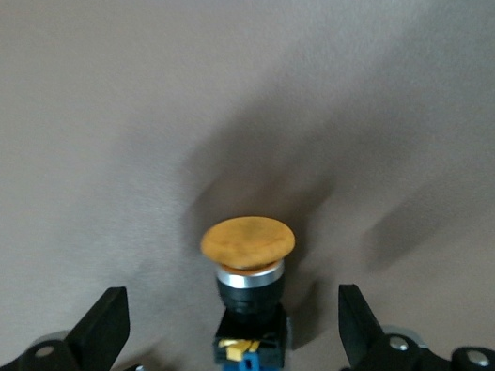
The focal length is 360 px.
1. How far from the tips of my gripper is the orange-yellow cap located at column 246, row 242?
2.8 cm in a straight line.
